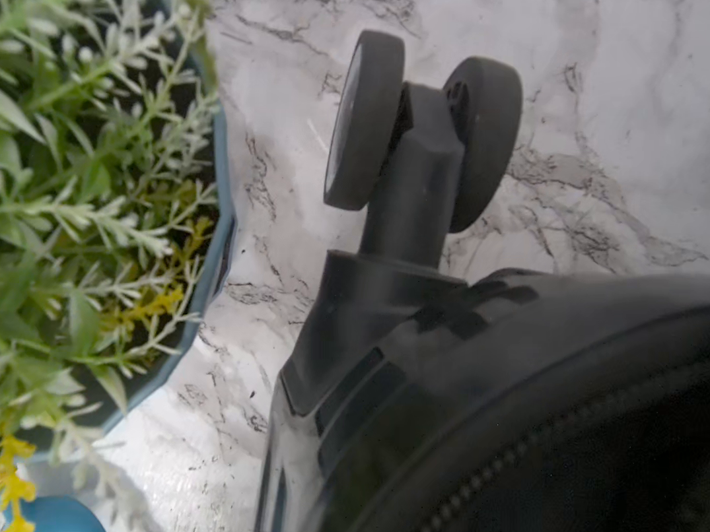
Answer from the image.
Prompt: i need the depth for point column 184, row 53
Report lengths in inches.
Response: 3.5 in

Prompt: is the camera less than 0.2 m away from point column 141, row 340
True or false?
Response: true

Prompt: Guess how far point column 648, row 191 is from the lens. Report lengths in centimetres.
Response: 26.5 cm

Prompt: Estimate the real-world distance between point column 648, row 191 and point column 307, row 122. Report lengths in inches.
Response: 7.0 in

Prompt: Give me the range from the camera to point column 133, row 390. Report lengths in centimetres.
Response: 9.9 cm

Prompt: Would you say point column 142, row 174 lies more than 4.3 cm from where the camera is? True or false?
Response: true

